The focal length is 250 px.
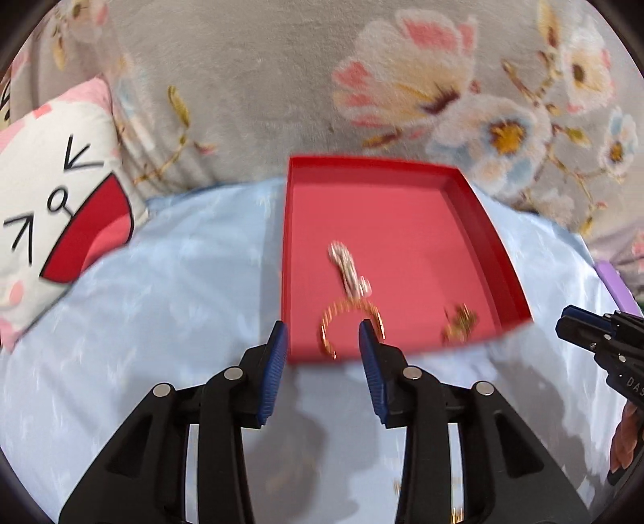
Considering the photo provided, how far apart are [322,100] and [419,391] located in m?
0.319

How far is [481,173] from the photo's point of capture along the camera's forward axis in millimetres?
317

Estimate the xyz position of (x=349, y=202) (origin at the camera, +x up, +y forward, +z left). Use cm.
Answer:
(7.6, 31.3, -3.6)

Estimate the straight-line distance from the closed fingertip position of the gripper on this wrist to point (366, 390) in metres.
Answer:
0.096

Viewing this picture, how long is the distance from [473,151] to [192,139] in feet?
1.382

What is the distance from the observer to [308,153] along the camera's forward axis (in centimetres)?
33.8

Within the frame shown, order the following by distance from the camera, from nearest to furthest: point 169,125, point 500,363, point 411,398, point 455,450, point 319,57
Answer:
point 411,398 → point 455,450 → point 500,363 → point 319,57 → point 169,125

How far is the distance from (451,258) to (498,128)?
0.208 m

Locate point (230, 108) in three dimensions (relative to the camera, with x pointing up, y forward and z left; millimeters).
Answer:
(206, 272, 125)

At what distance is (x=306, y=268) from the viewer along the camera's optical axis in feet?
0.837

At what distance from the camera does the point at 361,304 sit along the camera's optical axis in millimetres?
233

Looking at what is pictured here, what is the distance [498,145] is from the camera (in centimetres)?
26.8

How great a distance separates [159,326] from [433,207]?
1.225 feet

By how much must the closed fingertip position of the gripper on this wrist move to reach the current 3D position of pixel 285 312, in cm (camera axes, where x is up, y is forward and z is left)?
(-0.5, 5.8, 2.8)

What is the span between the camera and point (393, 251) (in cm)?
27.3

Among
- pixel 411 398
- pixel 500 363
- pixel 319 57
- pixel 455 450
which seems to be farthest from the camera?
pixel 319 57

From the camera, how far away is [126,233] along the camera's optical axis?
28.2 centimetres

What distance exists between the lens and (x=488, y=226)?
0.252 metres

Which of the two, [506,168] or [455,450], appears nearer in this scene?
[455,450]

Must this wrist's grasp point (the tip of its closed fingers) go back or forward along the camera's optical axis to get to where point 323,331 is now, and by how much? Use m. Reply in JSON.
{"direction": "forward", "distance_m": 0.086}

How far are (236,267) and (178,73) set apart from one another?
281 millimetres

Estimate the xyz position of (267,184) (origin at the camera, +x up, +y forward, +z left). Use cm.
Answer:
(11.5, 35.3, 8.2)

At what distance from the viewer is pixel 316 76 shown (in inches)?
9.43

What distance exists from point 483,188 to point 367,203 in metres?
0.217

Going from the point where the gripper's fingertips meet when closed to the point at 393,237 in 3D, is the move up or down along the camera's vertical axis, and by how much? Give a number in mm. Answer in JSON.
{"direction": "up", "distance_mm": 64}

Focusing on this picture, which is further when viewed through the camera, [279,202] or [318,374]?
[279,202]

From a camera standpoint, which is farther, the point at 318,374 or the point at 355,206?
the point at 355,206
